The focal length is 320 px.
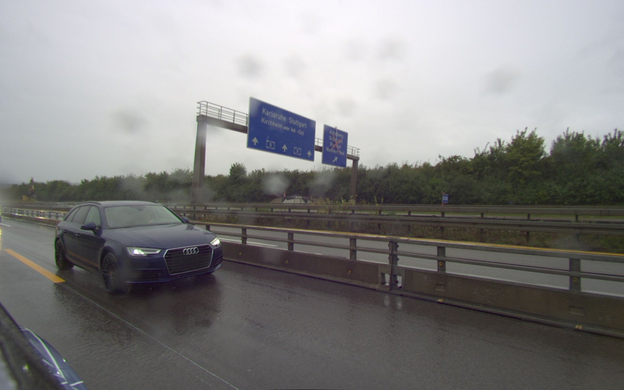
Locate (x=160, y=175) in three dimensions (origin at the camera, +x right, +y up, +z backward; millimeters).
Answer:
(-35567, 4326, -78644)

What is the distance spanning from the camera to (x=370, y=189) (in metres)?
41.0

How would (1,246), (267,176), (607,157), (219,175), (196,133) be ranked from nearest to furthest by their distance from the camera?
1. (1,246)
2. (196,133)
3. (607,157)
4. (267,176)
5. (219,175)

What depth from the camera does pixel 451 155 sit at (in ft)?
130

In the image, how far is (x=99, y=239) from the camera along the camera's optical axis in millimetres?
5576

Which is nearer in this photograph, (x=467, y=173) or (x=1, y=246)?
(x=1, y=246)

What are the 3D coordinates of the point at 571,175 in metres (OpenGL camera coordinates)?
(23.50, 1.62, -28.82)

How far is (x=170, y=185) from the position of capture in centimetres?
7549

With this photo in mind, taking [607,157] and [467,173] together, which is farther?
[467,173]

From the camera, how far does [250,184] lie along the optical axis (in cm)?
5937

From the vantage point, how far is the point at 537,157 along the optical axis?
32.0 m

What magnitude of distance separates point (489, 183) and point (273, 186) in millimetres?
33177

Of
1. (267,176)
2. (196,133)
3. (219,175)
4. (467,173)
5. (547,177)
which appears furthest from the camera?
(219,175)

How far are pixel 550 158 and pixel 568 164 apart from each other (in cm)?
254

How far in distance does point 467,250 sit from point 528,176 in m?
29.0

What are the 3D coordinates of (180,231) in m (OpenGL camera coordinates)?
(-2.36, -0.68, -6.03)

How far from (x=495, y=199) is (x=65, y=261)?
35217 millimetres

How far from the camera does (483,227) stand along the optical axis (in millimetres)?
10908

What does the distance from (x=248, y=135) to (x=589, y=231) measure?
23.2 metres

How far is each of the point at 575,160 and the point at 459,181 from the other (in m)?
9.85

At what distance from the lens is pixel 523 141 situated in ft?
108

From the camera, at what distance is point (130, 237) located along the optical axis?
5.60 meters
